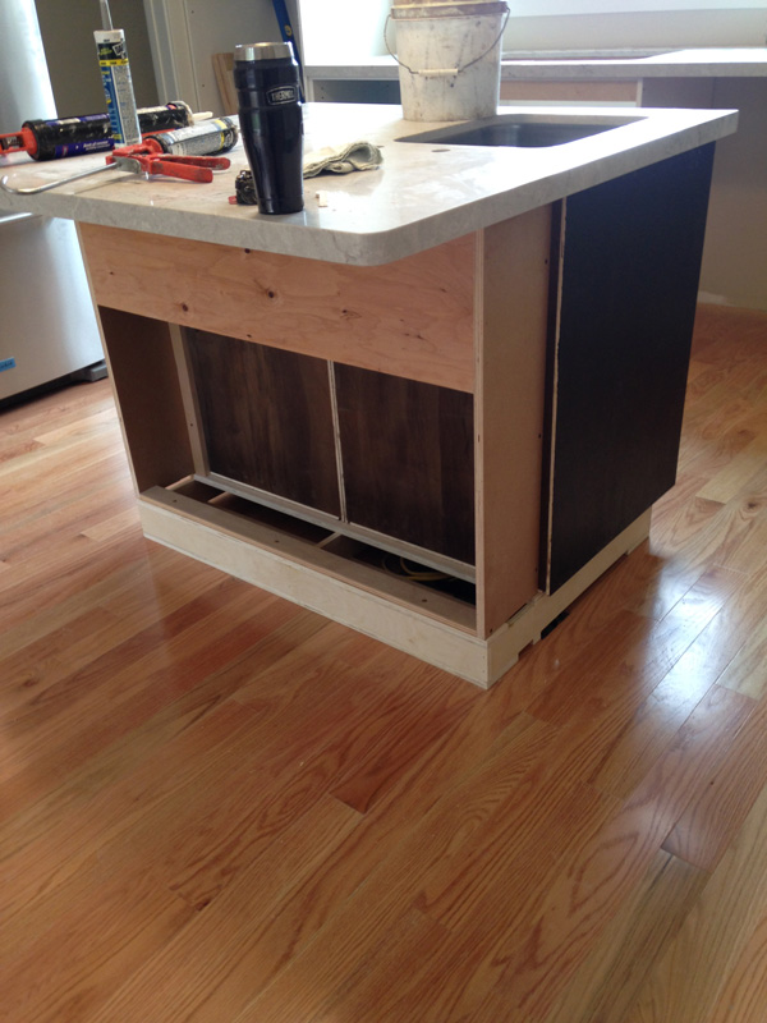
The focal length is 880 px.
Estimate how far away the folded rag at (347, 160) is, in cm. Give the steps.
Edges: (303, 166), (381, 153)
Physical size ≈ 12.4 cm
Apparent size = sqrt((381 - 303)^2 + (166 - 153)^2) = 79 px
Distance = focal length * physical size / apparent size = 880 * 12.4 / 79 = 138.1 cm
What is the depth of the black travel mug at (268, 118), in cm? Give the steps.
Edges: (263, 43), (279, 215)
Physical size ≈ 20.9 cm
Apparent size = sqrt((279 - 263)^2 + (215 - 43)^2) = 173 px
Distance = focal length * physical size / apparent size = 880 * 20.9 / 173 = 106.3 cm
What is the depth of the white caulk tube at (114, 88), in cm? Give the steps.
Edges: (107, 30), (127, 146)
Physical size ≈ 20.4 cm
Apparent size = sqrt((127 - 107)^2 + (146 - 30)^2) = 118 px
Distance = focal length * physical size / apparent size = 880 * 20.4 / 118 = 152.1 cm
